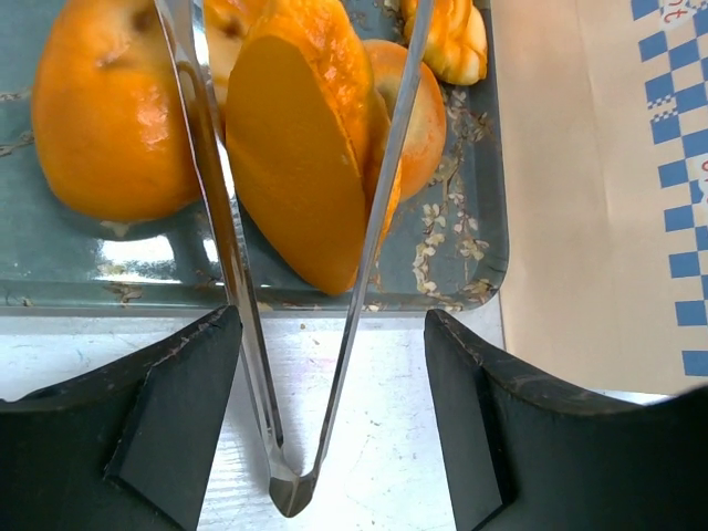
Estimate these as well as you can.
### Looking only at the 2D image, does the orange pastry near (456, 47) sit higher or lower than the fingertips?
higher

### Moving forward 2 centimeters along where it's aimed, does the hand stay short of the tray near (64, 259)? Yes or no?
yes

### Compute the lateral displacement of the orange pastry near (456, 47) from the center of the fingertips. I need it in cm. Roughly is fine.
right 7

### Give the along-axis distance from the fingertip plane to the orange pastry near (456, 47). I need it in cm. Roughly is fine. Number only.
20

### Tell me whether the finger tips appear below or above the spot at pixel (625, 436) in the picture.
above

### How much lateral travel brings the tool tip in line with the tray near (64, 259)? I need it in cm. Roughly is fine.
left 11

